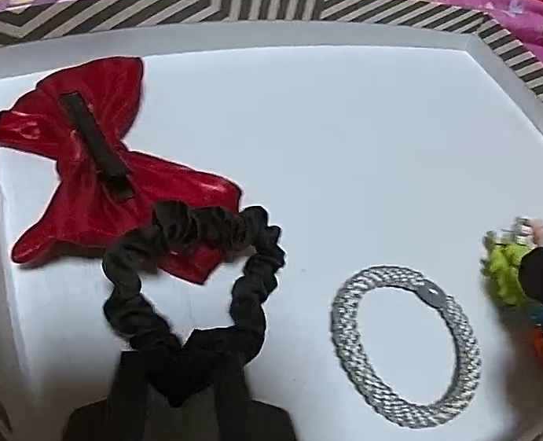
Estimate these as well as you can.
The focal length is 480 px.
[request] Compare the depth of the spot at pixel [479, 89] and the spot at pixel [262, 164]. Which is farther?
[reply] the spot at pixel [479, 89]
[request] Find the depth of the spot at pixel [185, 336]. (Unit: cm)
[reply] 14.3cm
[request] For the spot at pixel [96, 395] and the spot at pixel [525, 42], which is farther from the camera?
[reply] the spot at pixel [525, 42]
